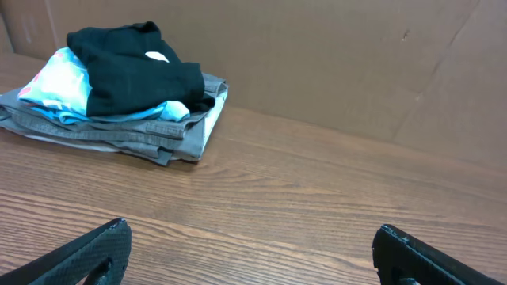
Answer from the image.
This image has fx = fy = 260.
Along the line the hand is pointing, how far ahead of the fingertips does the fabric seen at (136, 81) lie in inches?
I'd say 10.0 in.

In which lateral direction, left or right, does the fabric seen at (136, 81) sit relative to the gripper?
Pretty sure it's left.

